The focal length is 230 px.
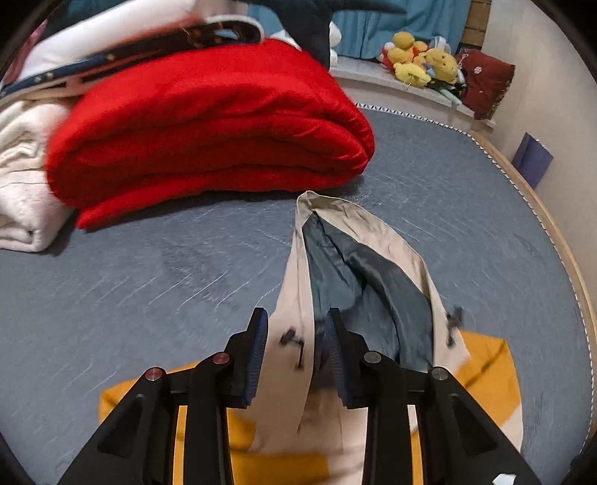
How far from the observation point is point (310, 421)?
187 mm

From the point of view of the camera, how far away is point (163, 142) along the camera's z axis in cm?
23.3

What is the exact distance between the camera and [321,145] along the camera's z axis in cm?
29.2

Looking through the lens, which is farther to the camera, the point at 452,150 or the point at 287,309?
the point at 452,150

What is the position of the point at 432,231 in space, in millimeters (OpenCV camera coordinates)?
(258, -39, 385)

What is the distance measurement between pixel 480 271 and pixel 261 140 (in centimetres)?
44.4

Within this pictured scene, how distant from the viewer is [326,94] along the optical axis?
250mm

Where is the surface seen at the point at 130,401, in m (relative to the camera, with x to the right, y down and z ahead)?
(-0.055, 0.050, 0.049)

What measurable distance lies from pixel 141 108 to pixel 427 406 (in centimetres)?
33.5

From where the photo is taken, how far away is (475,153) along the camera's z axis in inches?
27.08

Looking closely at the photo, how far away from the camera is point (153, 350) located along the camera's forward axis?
23.2 centimetres

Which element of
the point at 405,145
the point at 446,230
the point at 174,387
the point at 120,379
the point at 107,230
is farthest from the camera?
the point at 405,145

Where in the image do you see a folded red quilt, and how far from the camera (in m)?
(209,141), 0.254 m

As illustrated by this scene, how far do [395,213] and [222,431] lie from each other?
1.402 feet

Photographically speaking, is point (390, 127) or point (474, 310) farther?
point (390, 127)

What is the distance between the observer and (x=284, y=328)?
23.0 centimetres

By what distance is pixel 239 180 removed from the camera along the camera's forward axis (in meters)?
0.342

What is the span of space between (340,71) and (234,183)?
645 mm
